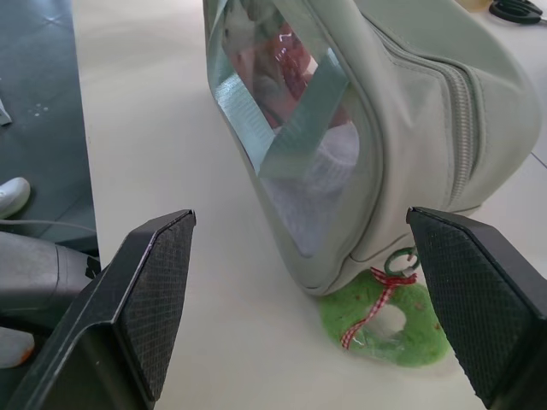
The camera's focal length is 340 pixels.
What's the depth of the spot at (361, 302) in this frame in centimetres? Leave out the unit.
20.9
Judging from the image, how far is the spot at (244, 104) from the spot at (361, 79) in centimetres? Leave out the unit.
12.5
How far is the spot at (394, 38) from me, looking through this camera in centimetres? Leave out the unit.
15.2
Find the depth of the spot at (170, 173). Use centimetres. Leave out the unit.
27.5
